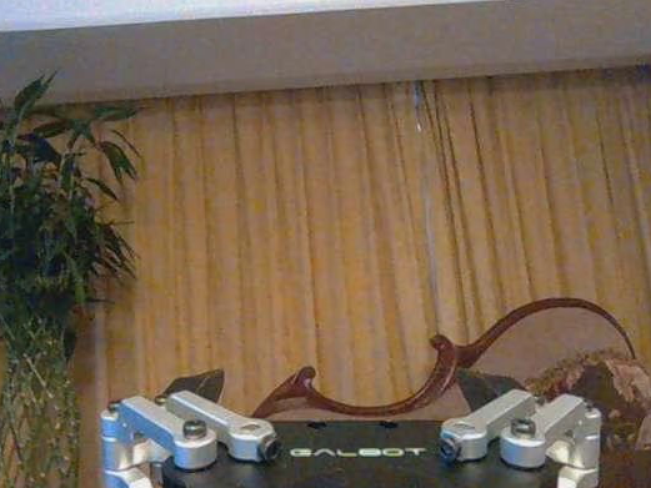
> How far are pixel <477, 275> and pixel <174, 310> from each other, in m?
1.57
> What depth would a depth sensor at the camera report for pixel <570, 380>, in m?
1.72
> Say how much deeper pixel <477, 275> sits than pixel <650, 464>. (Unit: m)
1.81
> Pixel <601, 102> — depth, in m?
2.79
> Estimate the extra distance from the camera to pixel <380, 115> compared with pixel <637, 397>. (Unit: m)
1.00
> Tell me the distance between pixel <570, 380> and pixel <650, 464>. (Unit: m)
1.03
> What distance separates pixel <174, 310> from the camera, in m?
2.46
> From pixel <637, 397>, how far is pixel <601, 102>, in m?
1.78
